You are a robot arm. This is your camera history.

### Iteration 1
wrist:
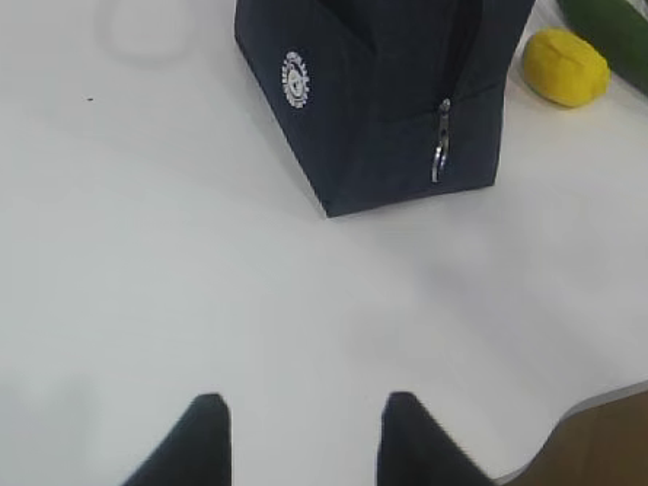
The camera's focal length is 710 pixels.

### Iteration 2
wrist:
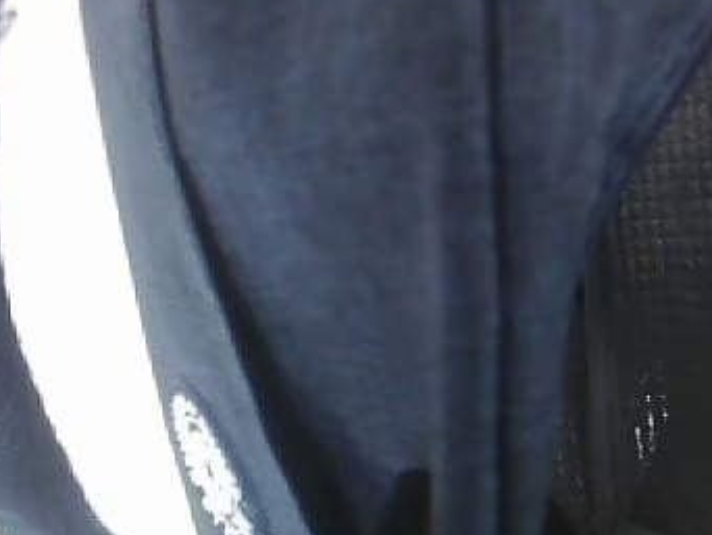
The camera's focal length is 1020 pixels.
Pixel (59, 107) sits 288 millimeters from the camera.
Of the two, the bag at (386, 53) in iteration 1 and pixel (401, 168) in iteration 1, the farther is pixel (401, 168) in iteration 1.
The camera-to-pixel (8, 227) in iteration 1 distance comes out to 442 millimeters.
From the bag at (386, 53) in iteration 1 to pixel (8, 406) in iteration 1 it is 270 millimeters.
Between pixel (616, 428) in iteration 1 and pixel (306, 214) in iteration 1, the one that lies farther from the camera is pixel (616, 428) in iteration 1.
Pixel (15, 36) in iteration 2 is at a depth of 285 millimeters.
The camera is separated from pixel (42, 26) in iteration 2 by 286 millimeters.
